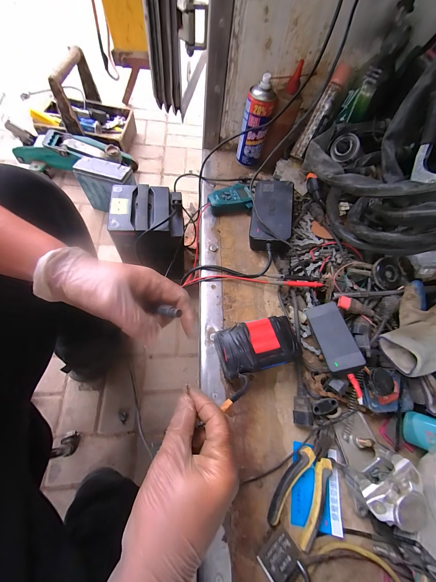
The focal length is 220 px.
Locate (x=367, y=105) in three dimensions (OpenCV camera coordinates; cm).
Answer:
(33.9, -42.1, 50.4)

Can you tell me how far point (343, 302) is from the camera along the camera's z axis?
0.409 m

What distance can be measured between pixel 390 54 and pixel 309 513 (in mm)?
823

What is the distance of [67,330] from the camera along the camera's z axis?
18.96 inches

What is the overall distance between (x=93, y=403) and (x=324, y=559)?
0.568 meters

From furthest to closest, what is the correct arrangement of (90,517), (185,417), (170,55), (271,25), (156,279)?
(170,55) → (271,25) → (90,517) → (156,279) → (185,417)

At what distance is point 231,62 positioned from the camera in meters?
0.463

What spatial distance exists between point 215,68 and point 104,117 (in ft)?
2.414

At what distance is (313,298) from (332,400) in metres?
0.181

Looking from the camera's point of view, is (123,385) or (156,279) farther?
(123,385)

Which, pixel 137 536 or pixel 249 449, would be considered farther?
pixel 249 449

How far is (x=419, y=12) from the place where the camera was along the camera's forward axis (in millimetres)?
420

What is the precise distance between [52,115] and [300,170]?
3.253ft

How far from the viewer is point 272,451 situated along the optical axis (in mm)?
338

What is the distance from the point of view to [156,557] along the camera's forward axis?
0.138m

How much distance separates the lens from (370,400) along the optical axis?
1.181 ft

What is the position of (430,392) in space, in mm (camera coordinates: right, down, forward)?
(337, 160, 352)

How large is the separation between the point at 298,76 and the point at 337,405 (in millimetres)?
663

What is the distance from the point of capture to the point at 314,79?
507 millimetres

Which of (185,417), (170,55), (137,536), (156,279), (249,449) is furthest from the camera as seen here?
(170,55)

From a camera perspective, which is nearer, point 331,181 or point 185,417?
point 185,417

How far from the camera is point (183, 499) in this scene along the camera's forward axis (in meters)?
0.154

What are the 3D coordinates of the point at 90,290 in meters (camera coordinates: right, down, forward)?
(-0.112, -0.001, 0.194)
